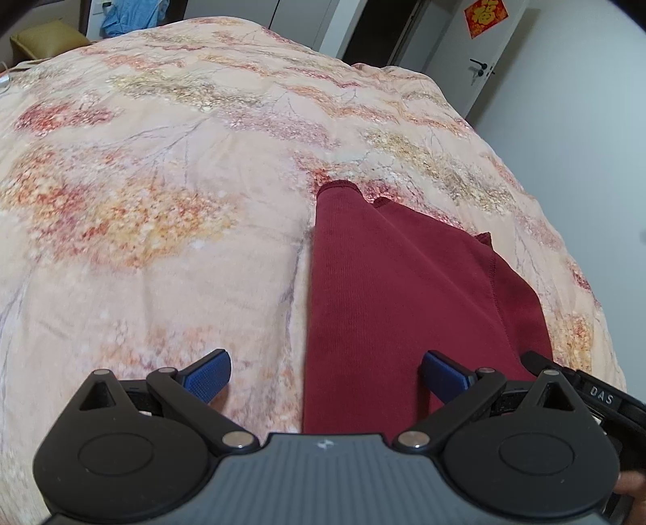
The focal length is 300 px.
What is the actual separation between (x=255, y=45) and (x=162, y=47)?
45.7cm

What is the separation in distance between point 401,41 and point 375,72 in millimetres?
3040

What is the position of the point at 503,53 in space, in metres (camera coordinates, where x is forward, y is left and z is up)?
(1.697, -1.540, 1.971)

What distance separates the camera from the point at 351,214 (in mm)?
231

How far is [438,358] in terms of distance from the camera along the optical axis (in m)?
0.13

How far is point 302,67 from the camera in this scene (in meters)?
0.81

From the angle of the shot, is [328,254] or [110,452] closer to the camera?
[110,452]

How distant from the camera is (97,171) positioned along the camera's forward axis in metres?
0.23

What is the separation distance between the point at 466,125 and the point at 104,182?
3.359 feet

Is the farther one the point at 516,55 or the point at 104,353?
the point at 516,55

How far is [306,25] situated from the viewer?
189.7 cm

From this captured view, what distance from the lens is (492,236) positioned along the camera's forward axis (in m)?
0.41

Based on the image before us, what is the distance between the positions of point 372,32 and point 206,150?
415.6 centimetres

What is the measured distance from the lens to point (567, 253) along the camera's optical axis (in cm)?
50.2

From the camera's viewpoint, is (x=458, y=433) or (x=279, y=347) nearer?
(x=458, y=433)

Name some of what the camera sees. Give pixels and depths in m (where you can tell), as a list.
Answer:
- wide bed (162,170): 0.263 m
- dark red knit garment (404,291)

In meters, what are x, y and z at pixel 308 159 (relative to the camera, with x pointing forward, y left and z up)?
(0.367, 0.024, 0.156)

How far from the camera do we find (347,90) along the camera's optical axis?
72.0 centimetres
